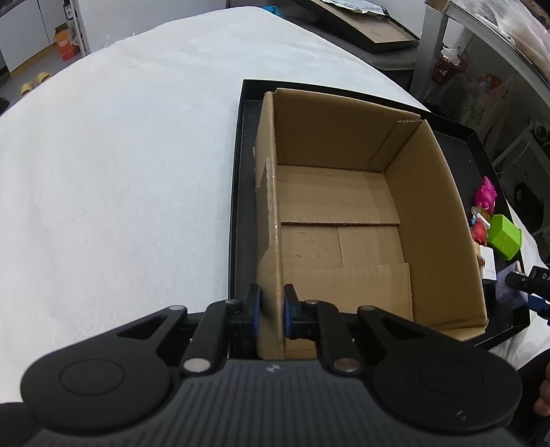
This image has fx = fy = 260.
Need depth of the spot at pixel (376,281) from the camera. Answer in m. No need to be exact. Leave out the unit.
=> 0.21
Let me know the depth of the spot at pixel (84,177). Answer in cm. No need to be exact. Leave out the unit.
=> 24
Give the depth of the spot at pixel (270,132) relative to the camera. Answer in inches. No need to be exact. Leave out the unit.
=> 7
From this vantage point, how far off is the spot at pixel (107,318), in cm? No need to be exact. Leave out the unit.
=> 18
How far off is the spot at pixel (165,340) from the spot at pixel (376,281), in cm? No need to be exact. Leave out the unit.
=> 19
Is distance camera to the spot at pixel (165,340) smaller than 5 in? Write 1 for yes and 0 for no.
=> 1
